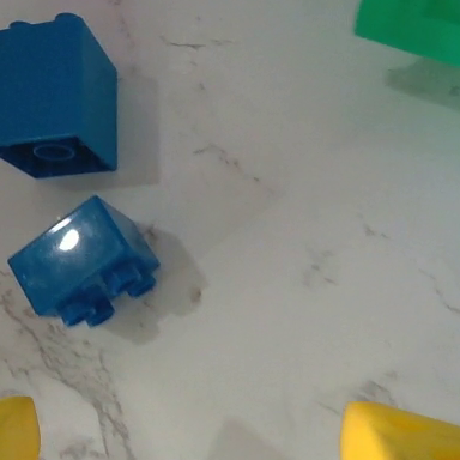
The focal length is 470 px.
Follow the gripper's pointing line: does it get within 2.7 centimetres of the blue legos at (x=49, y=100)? no
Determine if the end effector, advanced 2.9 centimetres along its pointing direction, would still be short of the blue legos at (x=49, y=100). yes
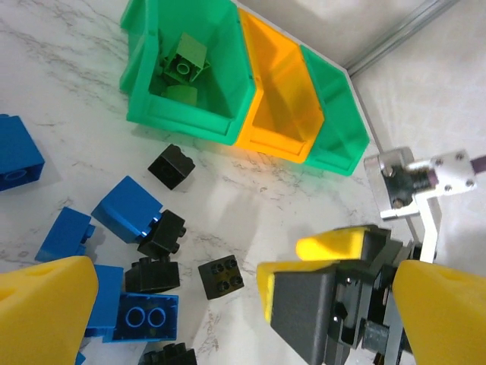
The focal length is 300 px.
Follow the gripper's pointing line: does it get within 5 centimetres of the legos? no
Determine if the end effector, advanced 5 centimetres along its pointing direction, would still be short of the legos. yes
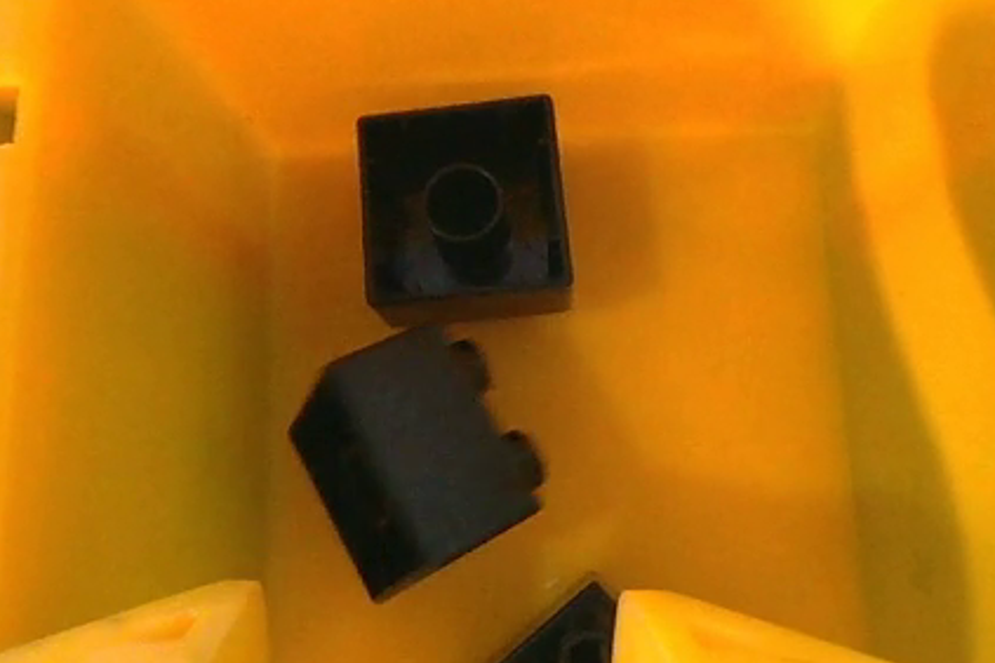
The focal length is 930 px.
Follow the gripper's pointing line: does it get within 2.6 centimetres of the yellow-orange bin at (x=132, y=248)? no
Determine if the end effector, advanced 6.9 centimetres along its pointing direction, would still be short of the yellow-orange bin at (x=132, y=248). no
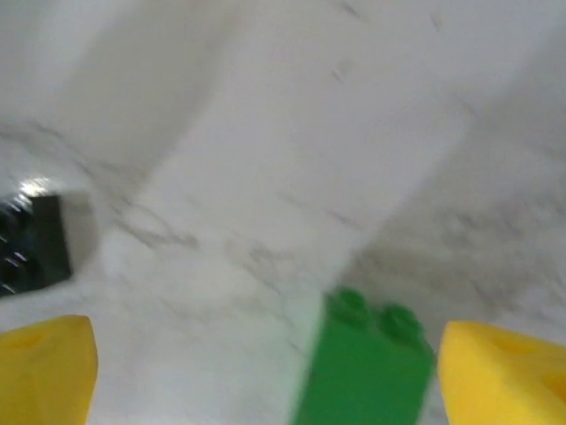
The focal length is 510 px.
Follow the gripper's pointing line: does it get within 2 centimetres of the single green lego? no
